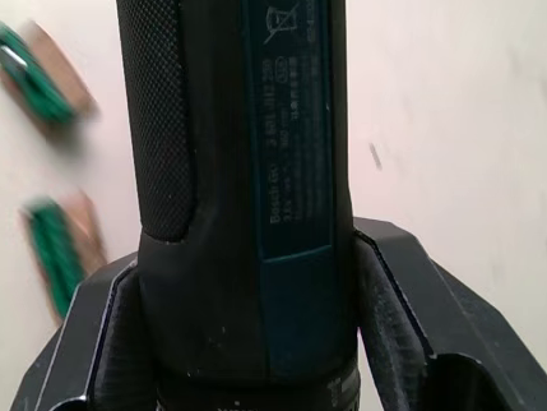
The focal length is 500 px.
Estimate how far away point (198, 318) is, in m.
0.075
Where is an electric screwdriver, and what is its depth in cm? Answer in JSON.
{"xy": [232, 1], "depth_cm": 6.1}
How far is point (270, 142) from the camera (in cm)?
6.6
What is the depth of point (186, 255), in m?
0.072
